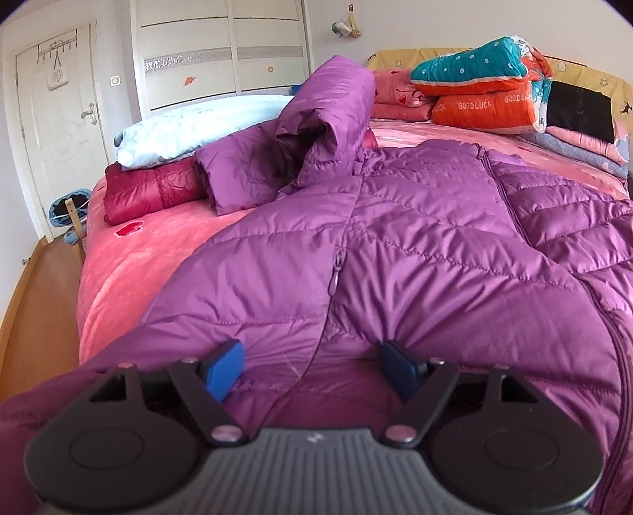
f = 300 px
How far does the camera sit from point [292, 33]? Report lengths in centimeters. The camera is 193.1 cm from point [292, 33].
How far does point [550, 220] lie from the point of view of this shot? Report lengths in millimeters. The camera is 222 mm from point [550, 220].
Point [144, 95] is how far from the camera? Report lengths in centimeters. Point [144, 95] sits about 150.7 cm away.
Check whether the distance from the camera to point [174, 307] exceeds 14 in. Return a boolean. false
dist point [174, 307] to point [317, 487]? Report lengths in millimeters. 131 mm
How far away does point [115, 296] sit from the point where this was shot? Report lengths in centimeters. Approximately 21.4 cm.
